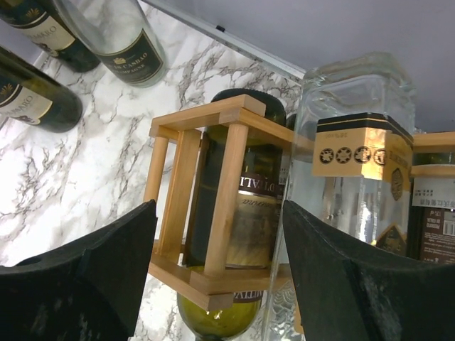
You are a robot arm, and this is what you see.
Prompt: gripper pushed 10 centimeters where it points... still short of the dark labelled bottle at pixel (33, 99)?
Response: Yes

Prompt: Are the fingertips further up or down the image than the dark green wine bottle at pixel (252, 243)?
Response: Up

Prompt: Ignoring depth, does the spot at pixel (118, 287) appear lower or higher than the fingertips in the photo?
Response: Lower

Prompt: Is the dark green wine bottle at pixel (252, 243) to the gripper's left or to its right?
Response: Right

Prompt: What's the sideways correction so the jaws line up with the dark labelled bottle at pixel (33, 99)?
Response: Left by 23.8 centimeters

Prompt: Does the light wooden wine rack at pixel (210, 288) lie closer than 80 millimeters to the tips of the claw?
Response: Yes

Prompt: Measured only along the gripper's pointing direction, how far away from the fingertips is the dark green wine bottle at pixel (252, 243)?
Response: 1.7 centimeters

